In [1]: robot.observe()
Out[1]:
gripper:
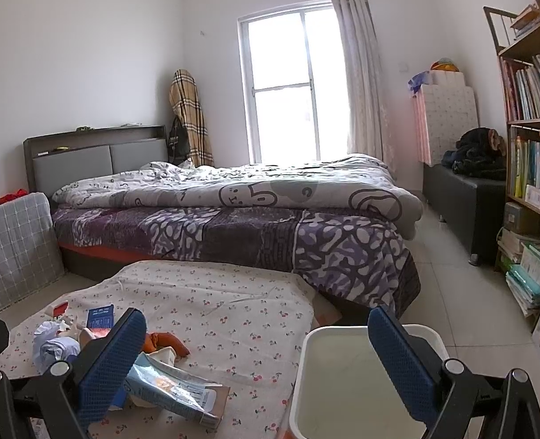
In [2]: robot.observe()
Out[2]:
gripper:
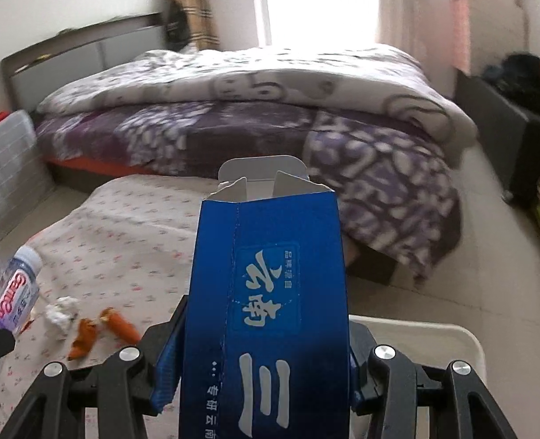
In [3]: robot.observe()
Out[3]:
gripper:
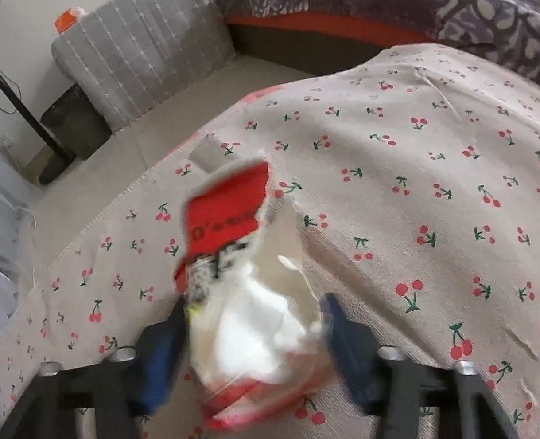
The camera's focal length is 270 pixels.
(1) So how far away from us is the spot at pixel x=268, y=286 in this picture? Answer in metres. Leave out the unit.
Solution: 0.09
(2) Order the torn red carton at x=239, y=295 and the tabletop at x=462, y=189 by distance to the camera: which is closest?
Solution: torn red carton
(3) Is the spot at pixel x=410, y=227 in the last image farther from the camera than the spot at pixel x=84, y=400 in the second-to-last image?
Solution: yes
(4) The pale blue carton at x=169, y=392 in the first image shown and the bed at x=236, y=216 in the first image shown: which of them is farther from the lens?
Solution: bed
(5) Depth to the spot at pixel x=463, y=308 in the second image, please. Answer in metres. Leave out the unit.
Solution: 0.53
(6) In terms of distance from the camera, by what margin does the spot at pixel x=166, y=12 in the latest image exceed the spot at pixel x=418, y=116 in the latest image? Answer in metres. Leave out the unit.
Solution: 0.60
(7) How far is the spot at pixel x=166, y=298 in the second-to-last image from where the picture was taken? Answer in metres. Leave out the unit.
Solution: 0.32
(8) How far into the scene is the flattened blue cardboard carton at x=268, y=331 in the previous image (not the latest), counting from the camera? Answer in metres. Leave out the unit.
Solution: 0.08
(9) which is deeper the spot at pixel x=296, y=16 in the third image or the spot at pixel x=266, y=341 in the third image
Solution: spot at pixel x=296, y=16 in the third image
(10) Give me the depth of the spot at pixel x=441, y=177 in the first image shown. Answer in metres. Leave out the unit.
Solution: 1.58
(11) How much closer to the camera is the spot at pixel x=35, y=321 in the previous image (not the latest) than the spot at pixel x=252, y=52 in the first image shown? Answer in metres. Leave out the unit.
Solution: 2.38
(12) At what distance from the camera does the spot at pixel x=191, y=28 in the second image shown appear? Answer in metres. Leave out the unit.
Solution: 1.98
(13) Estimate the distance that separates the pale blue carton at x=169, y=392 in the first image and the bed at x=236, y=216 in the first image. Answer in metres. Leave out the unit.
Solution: 0.60
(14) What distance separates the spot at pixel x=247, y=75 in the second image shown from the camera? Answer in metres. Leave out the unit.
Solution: 0.60
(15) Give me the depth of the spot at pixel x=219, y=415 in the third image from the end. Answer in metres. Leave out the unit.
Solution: 0.24
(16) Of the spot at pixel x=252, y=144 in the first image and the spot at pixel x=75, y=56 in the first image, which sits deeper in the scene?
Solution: spot at pixel x=252, y=144 in the first image
